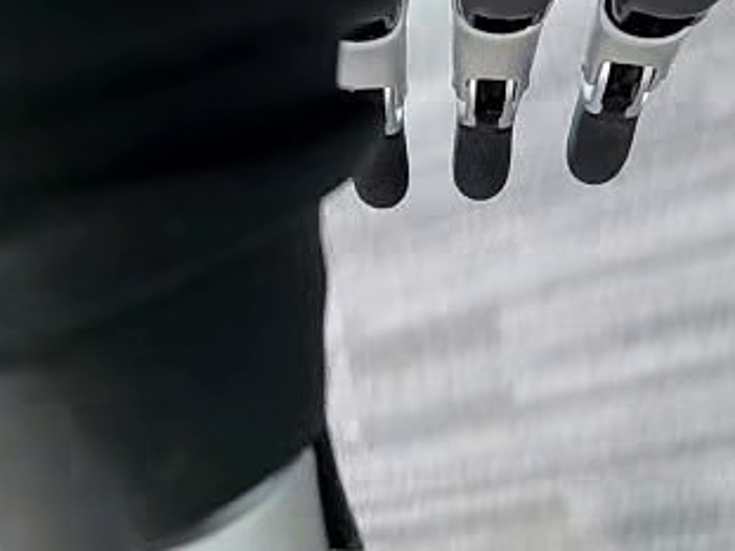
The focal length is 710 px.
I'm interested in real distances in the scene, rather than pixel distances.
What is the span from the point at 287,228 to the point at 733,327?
1.879 ft

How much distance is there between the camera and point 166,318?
2.21 inches

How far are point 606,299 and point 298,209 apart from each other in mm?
577

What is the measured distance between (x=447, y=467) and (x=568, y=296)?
188 millimetres

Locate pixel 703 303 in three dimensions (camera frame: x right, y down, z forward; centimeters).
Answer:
(27.3, 2.3, 56.0)

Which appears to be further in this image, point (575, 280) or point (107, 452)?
point (575, 280)

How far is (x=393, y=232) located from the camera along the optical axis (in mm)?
705

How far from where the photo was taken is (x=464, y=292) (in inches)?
26.04

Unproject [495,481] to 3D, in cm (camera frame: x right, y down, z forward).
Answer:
(11.3, 18.0, 62.6)

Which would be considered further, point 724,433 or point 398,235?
point 398,235

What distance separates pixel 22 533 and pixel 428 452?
0.623 meters

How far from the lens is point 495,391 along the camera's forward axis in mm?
636

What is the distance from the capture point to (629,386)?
1.903 feet

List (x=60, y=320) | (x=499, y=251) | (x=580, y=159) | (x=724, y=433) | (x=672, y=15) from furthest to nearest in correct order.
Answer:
(x=499, y=251) > (x=724, y=433) > (x=580, y=159) > (x=672, y=15) > (x=60, y=320)

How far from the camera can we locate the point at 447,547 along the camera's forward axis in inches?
25.18

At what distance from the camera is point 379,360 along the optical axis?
695 millimetres

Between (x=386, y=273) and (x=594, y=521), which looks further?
(x=386, y=273)

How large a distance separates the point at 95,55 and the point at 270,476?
0.038m

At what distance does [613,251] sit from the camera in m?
0.599

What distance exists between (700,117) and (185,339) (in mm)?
614

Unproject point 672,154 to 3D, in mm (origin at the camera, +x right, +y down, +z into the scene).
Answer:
(260, -102, 584)

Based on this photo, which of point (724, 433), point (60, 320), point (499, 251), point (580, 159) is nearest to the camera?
point (60, 320)

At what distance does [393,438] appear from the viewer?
679 mm
